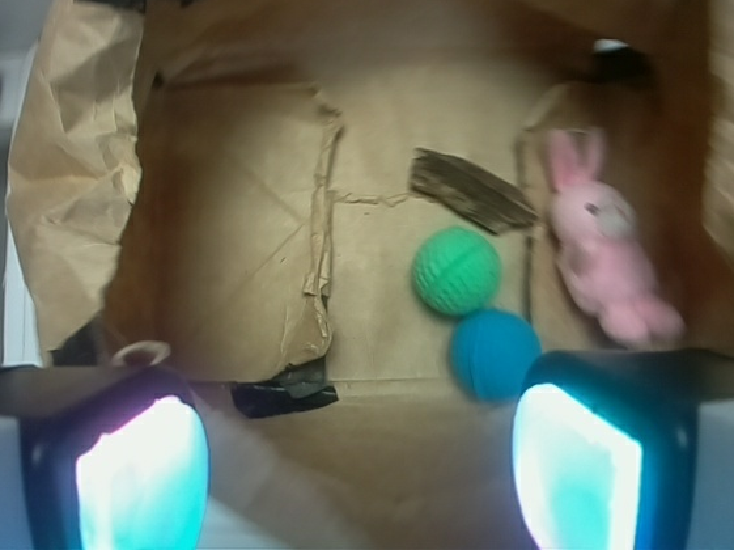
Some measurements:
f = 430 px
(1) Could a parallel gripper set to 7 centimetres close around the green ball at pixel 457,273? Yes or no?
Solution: yes
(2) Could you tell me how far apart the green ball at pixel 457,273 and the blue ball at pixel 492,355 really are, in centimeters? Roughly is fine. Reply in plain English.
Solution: The blue ball at pixel 492,355 lies at a distance from the green ball at pixel 457,273 of about 4 centimetres.
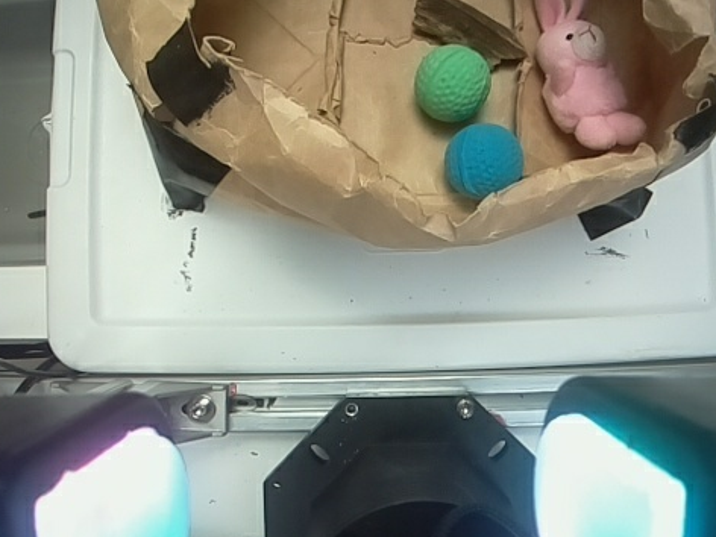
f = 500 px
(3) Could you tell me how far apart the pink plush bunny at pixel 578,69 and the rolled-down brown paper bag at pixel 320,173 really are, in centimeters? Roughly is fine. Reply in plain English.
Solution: The rolled-down brown paper bag lies at a distance from the pink plush bunny of about 17 centimetres.
